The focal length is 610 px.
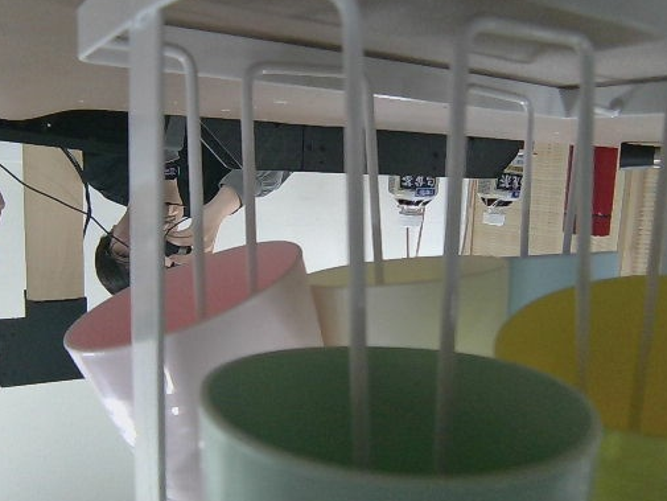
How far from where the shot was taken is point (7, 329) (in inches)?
41.84

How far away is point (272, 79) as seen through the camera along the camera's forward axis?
0.690 feet

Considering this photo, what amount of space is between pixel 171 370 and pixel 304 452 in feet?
0.136

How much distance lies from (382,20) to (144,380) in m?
0.114

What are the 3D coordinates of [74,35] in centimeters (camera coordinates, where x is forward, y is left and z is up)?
(21.1, 8.9, 7.4)

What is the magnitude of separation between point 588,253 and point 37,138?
1.692ft

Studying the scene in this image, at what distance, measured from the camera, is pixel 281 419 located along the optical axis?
0.457 ft

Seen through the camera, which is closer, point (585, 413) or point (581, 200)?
point (585, 413)

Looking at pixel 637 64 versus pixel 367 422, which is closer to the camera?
pixel 367 422

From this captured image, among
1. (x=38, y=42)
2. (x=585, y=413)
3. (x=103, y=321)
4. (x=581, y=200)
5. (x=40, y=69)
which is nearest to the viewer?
(x=585, y=413)

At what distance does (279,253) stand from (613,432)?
11.2cm

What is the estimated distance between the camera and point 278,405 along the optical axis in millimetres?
139

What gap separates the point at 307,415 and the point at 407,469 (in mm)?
28

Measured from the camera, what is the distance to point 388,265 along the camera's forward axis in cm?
24.7

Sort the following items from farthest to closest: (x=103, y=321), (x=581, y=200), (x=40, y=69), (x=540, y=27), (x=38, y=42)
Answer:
(x=40, y=69) > (x=38, y=42) > (x=103, y=321) > (x=581, y=200) > (x=540, y=27)

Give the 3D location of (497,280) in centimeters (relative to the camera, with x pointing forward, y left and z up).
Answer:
(21.0, -5.6, -1.0)

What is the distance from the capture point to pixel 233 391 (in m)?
0.130

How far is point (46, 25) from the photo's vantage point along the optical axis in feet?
0.650

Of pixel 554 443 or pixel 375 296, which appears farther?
pixel 375 296

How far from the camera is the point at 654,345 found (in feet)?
0.580

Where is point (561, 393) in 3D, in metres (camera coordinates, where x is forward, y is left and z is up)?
(0.120, -0.044, -0.028)

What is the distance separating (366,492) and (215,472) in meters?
0.030

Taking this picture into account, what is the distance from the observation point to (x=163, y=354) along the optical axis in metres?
0.128
